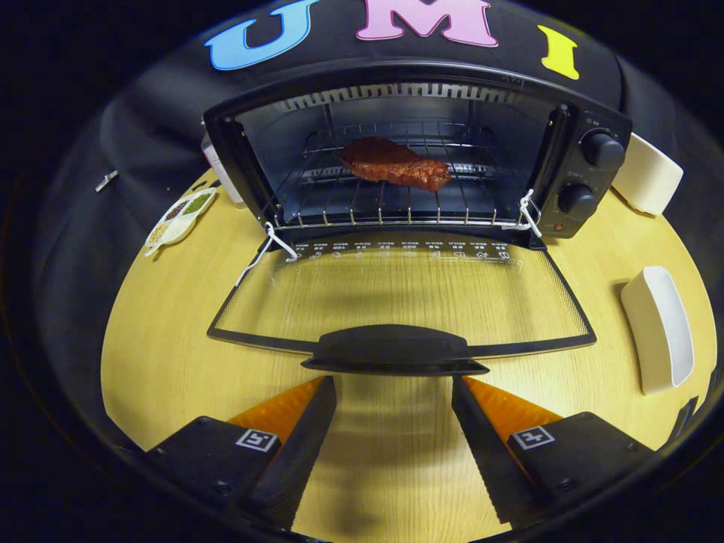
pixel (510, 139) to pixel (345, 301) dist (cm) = 23.6
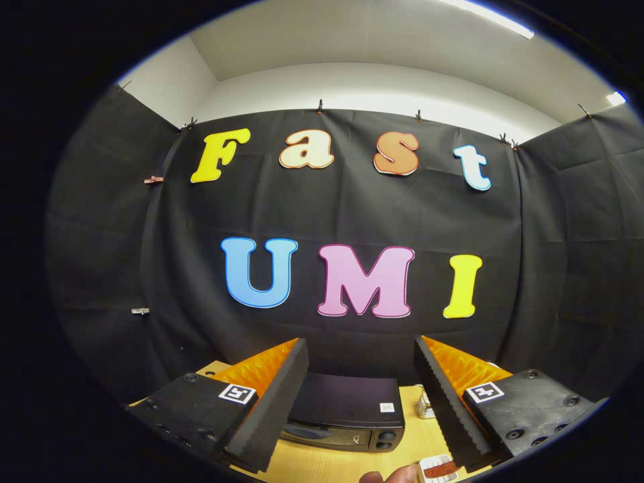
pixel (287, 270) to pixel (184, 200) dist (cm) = 68.5
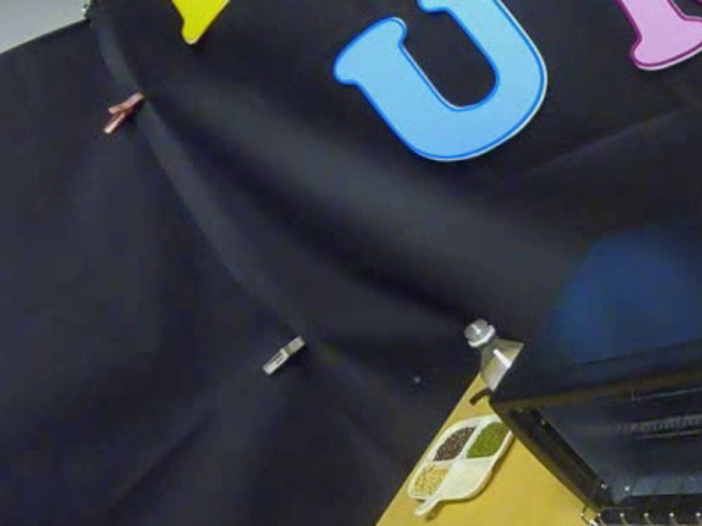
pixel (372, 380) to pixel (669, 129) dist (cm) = 80.9
